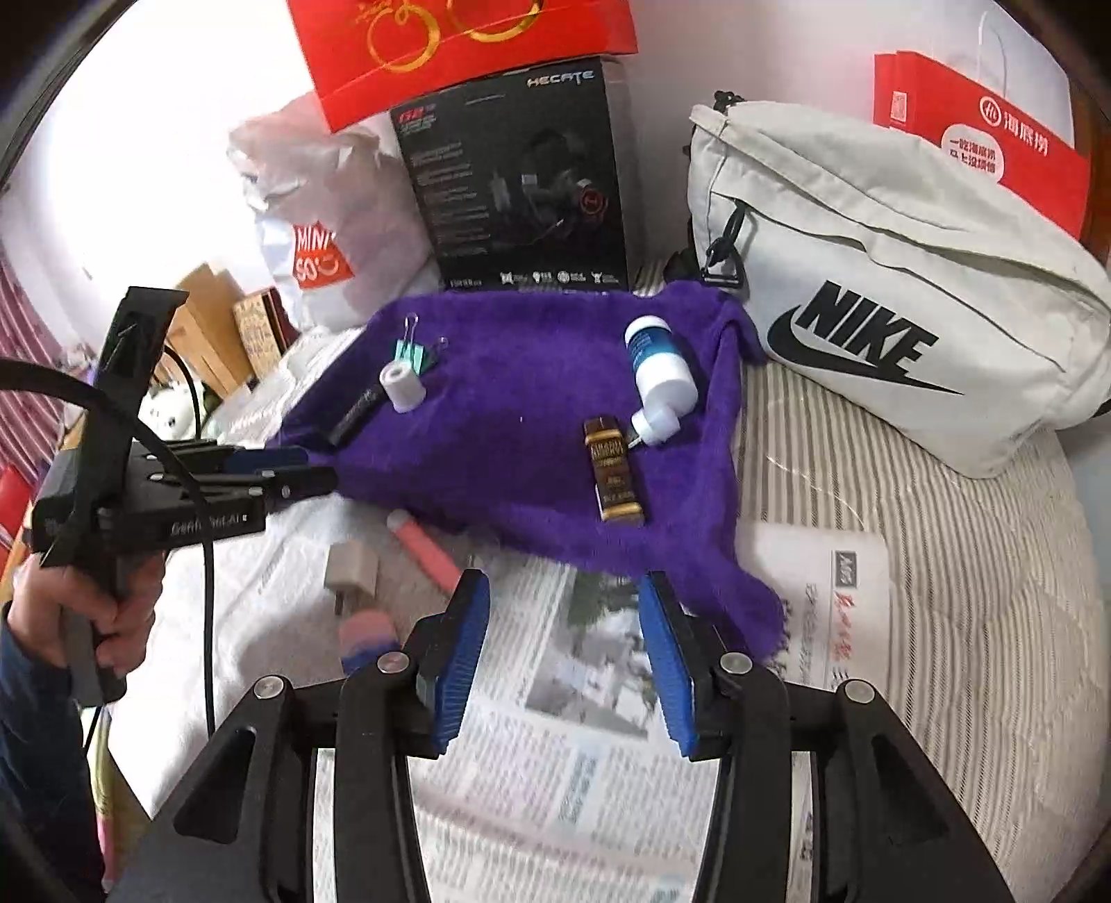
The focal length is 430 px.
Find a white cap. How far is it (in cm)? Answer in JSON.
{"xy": [653, 424], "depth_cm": 24.6}
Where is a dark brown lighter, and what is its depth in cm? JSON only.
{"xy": [619, 506], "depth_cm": 22.8}
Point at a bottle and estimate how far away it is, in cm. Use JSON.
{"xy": [665, 383], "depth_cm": 25.0}
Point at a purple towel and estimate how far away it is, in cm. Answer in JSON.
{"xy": [491, 453], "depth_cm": 28.2}
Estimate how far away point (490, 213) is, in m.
0.357
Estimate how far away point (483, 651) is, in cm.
20.4
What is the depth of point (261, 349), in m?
0.719
